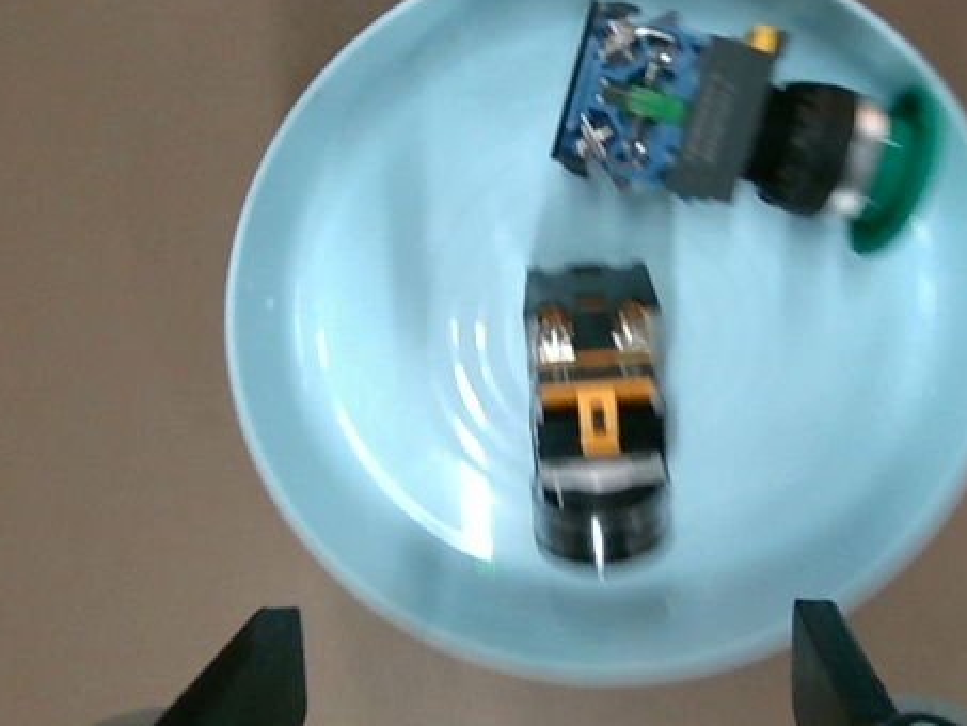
Lining up with the blue plate at pixel 837,379 — what's the left/right and up/down move for the gripper in centimeters? No need to be exact. Right 7 centimetres / up 4 centimetres
How far must the end effector move forward until its tips are level with the blue plate at pixel 837,379 in centimeters? No need to be exact. 6 centimetres
